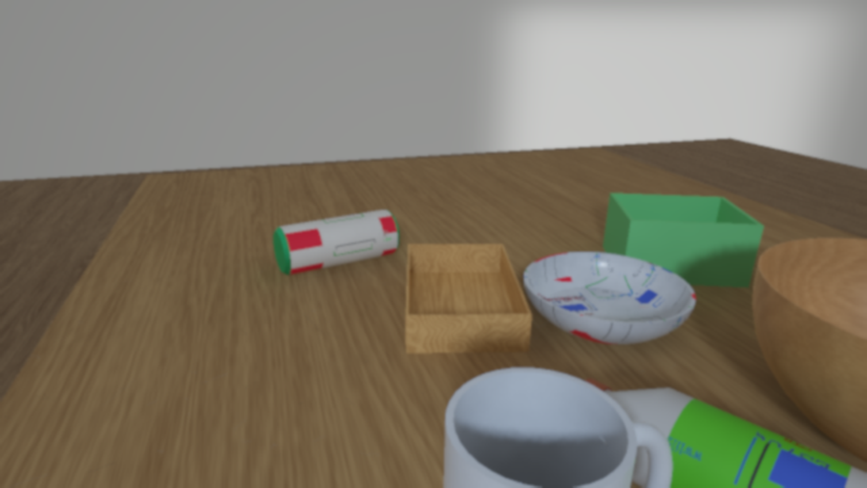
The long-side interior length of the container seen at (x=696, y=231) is 12.3 centimetres.
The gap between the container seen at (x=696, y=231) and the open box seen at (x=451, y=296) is 12.7 centimetres.
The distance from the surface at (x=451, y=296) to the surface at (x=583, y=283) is 13.6 centimetres.
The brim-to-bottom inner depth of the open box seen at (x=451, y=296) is 3.3 centimetres.
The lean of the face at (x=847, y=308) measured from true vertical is 25°.
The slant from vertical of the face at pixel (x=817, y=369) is 12°.
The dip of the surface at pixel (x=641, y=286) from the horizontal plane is 48°.
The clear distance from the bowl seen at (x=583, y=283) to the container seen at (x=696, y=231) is 2.1 centimetres.
